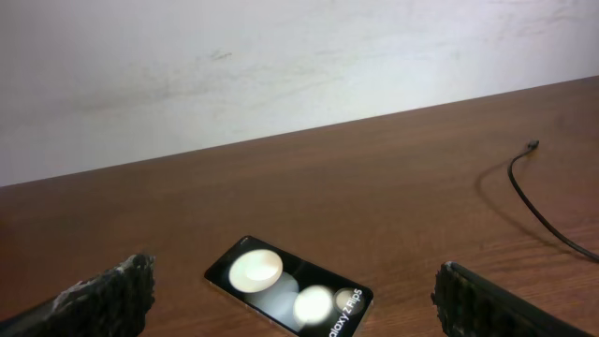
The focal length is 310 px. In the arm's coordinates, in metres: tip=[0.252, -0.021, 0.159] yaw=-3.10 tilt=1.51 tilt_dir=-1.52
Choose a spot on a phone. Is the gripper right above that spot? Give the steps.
Phone: at (316, 303)
Where the gripper would land: below the image
Gap right in the image ~ -0.011 m
Gap up in the image ~ 0.113 m
Image right, in the arm's axes = (cos(yaw), sin(yaw)) = (cos(-3.10), sin(-3.10)) = (-0.999, -0.042)
Image up, in the arm's axes = (-sin(yaw), cos(yaw)) = (0.042, -0.999)
Move = gap right * image right + gap up * image up = -0.011 * (-0.999, -0.042) + 0.113 * (0.042, -0.999) = (0.016, -0.112) m
New position = tip + move = (0.252, -0.021) + (0.016, -0.112) = (0.268, -0.133) m
Length of the move = sqrt(0.016**2 + (-0.112)**2) = 0.113 m
Lined up (within 0.02 m)? 0.113 >= 0.02, so no
